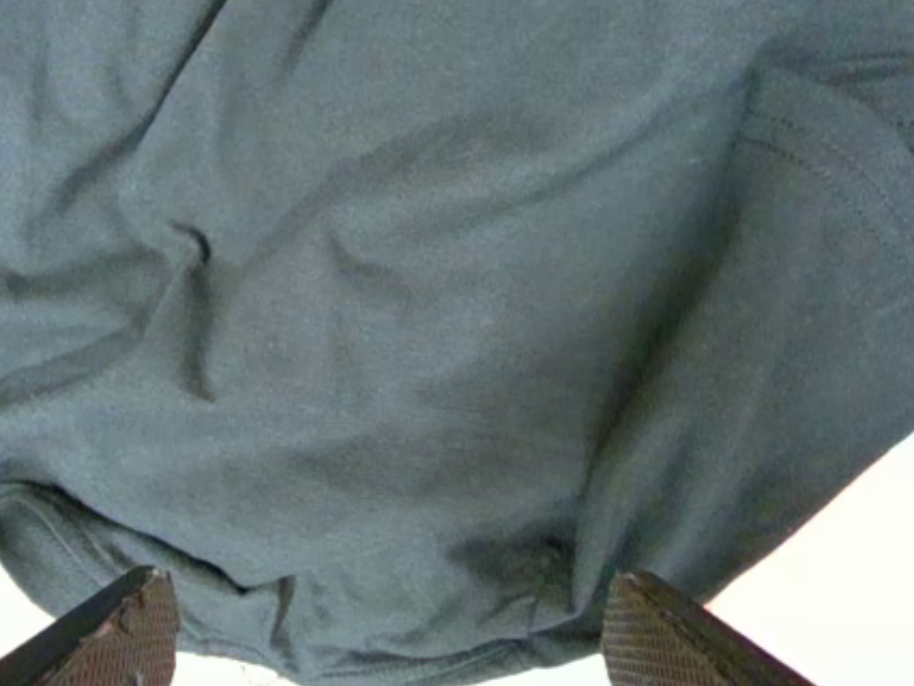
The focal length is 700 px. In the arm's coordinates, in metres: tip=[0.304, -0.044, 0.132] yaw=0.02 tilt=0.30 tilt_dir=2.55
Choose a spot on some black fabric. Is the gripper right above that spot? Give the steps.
Black fabric: pixel (391, 296)
Going straight down, the gripper lands at: (494, 355)
Gap right in the image ≈ -0.034 m
Gap up in the image ≈ 0.018 m
Image right, in the arm's axes = (cos(yaw), sin(yaw)) = (cos(0.02), sin(0.02)) = (1.000, 0.020)
Image up, in the arm's axes = (-sin(yaw), cos(yaw)) = (-0.020, 1.000)
Move = gap right × image right + gap up × image up = -0.034 × (1.000, 0.020) + 0.018 × (-0.020, 1.000) = (-0.034, 0.017) m
Goal = tip + move = (0.304, -0.044) + (-0.034, 0.017) = (0.270, -0.027) m
Distance to move = √((-0.034)² + 0.017²) = 0.038 m
Lined up (within 0.02 m)? 0.038 ≥ 0.02, so no
